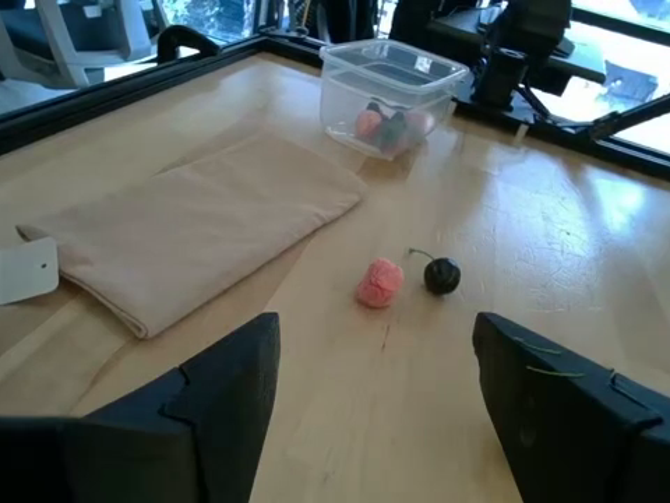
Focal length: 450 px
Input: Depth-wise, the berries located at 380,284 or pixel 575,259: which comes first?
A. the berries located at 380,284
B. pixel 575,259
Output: A
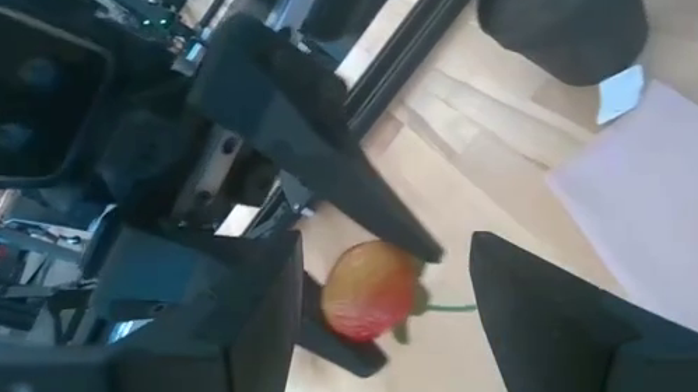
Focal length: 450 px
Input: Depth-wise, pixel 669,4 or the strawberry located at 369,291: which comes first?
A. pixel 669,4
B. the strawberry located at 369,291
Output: B
